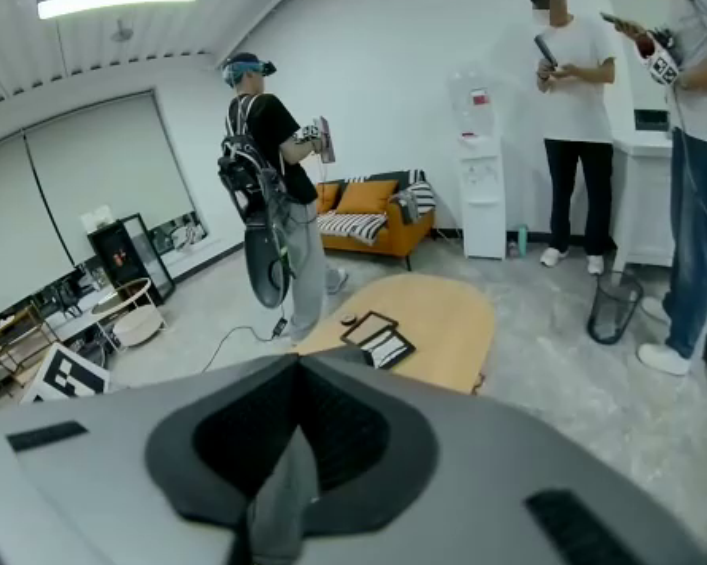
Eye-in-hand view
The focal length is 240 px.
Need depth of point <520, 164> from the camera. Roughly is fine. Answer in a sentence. Point <520, 164> sits about 1.4 m away.
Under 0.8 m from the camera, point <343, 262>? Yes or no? no
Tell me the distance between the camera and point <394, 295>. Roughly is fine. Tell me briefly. Close to 0.8 m.
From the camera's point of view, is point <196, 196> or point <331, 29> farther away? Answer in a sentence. The more distant is point <196, 196>.
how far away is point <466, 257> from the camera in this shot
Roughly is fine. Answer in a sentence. That's 1.7 m.
